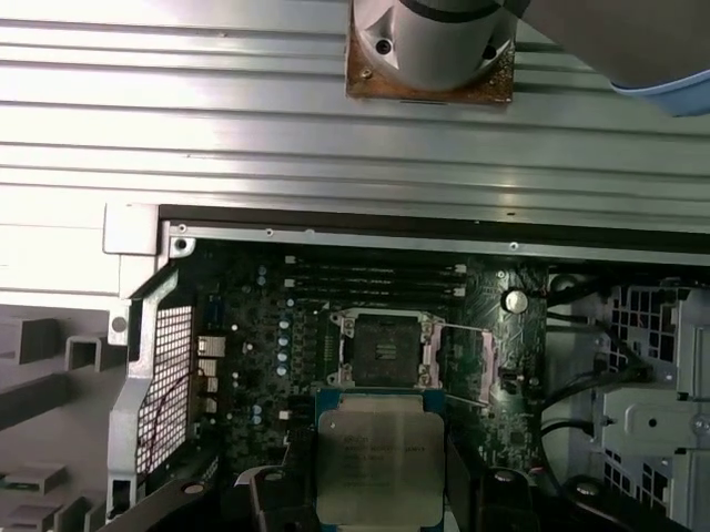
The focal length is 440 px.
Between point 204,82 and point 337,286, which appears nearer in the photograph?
point 337,286

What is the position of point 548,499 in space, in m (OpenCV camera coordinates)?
(0.049, 0.057, 0.108)

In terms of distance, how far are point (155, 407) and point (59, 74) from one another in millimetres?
351

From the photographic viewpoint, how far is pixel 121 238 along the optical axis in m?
0.25

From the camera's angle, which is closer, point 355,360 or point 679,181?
point 355,360

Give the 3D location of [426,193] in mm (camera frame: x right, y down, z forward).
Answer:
(70, -74, 421)

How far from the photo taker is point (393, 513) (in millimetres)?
146

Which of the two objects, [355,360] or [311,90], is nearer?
[355,360]

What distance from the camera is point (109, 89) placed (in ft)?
1.39

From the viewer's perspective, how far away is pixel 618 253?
24.6 centimetres

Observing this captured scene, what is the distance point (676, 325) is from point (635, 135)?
20.4cm

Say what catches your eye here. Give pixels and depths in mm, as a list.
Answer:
- cpu (381, 461): 147 mm

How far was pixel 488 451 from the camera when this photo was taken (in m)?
0.39

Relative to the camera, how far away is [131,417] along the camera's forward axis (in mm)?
245

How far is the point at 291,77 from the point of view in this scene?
0.42 m

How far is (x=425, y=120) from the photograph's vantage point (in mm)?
423

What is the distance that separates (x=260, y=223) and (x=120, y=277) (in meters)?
0.09

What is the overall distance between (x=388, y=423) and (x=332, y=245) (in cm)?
12.4
